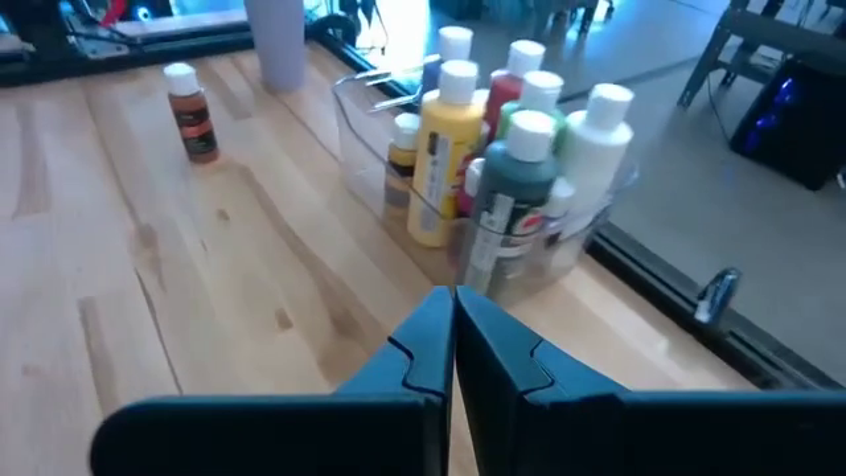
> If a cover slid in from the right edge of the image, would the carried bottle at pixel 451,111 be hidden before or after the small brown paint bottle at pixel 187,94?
before
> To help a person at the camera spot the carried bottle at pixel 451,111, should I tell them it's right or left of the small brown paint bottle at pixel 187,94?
right
